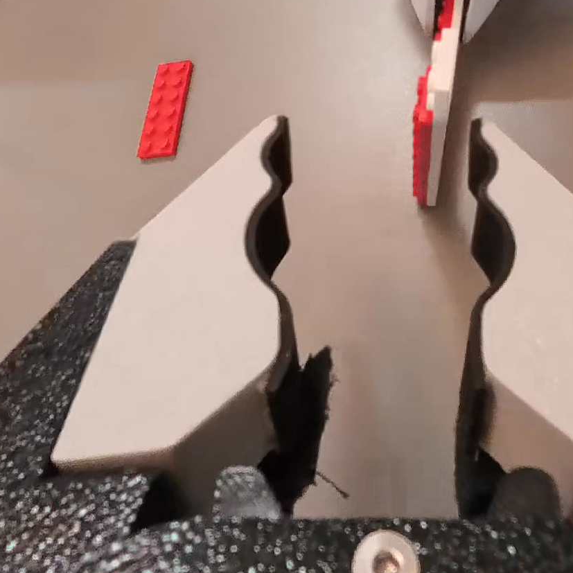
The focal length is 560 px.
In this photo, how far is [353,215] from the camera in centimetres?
19.8

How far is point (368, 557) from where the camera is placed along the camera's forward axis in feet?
0.186

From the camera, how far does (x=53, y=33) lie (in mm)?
291

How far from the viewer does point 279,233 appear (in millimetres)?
108

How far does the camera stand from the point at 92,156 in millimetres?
253

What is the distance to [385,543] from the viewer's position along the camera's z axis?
0.057 meters

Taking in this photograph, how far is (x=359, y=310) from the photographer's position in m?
0.187

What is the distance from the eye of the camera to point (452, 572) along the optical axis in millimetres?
53
